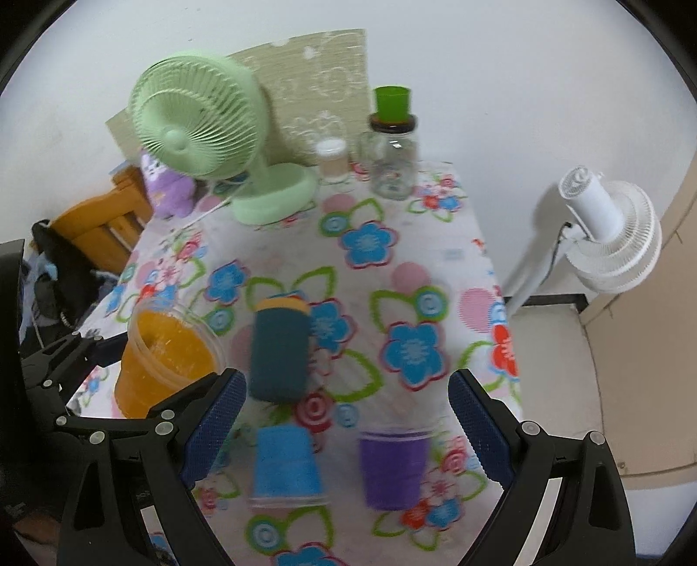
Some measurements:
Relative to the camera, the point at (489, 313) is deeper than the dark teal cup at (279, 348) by 2 inches.
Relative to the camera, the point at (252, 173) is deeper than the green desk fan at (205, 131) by 7 inches.
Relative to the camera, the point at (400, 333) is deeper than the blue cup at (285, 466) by 4 inches.
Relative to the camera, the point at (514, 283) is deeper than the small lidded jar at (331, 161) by 18 inches.
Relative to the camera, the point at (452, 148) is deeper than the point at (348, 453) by 9 inches.
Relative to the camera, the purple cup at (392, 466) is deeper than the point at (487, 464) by 5 inches.
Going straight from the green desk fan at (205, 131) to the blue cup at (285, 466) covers 14 inches.
